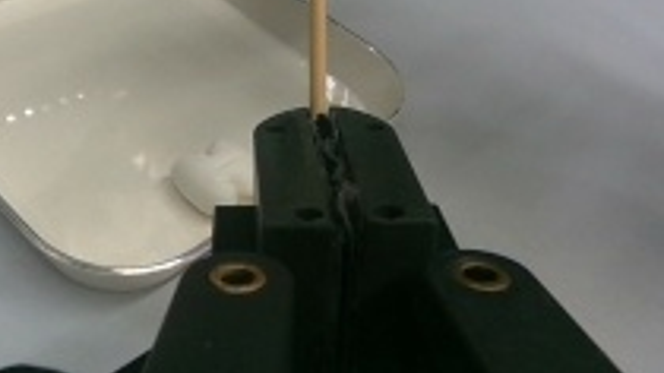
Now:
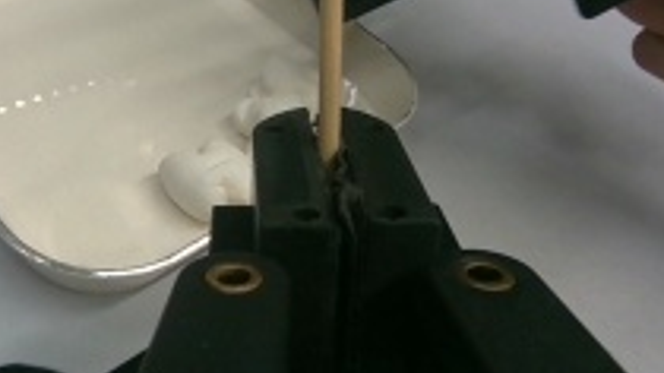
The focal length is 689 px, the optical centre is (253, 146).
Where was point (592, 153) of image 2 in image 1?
[573, 136]
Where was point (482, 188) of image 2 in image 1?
[471, 174]
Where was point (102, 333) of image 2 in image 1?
[128, 324]
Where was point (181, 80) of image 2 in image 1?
[183, 88]
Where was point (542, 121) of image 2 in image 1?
[524, 109]
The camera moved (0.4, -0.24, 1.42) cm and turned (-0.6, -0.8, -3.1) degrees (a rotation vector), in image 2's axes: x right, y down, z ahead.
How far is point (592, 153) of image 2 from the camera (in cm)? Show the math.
Same point in image 1: (573, 136)
Lens distortion: small
Corrected for the turn = (573, 136) rotated by (0.6, 0.8, 3.1) degrees = (585, 146)
Shift in x = 585 − 592 = -7 px, too small to triangulate
Depth ≈ 26.4 cm
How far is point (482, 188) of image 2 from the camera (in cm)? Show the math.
Same point in image 1: (471, 174)
Lens distortion: small
Corrected for the turn = (471, 174) rotated by (0.6, 0.8, 3.1) degrees = (480, 179)
Shift in y = 179 − 188 = -9 px, too small to triangulate
Depth ≈ 23.5 cm
